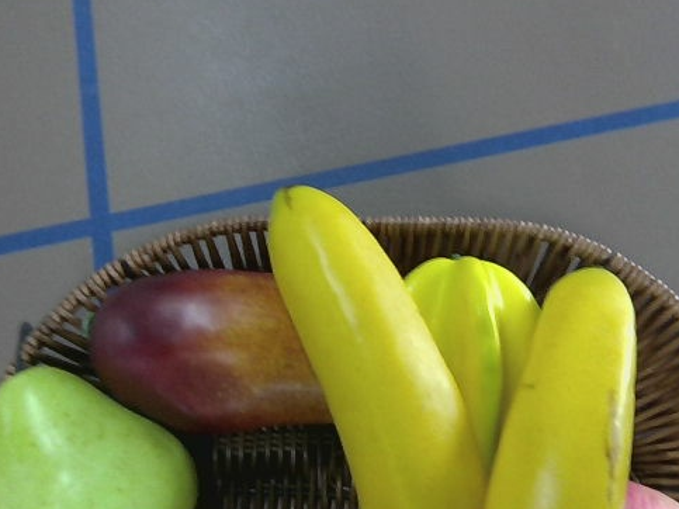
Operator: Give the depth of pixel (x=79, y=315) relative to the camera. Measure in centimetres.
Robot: about 27.7cm
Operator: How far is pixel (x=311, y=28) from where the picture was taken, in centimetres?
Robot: about 36.0cm
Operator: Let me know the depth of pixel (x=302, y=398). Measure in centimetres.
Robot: about 24.2cm
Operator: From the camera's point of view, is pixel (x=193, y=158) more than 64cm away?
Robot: no
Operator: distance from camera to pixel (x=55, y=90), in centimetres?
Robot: about 35.6cm
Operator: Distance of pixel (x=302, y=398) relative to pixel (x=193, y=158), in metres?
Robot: about 0.155m
